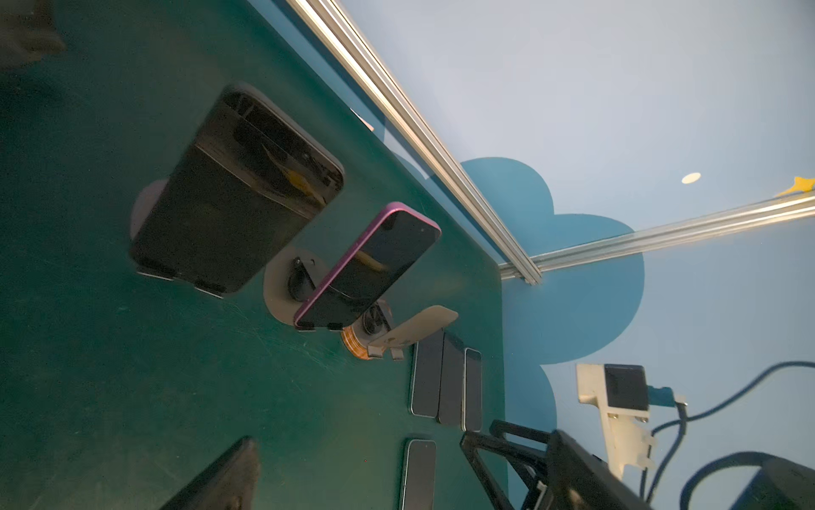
Suppose the image is rotated 180 degrees. Which of the purple-edged phone located at (400,234) or the black phone located at (425,381) would end up nearer the top edge?
the black phone

With equal real widths, which would appear narrower in the image: the black phone located at (425,381) or the purple-edged phone located at (400,234)?
the black phone

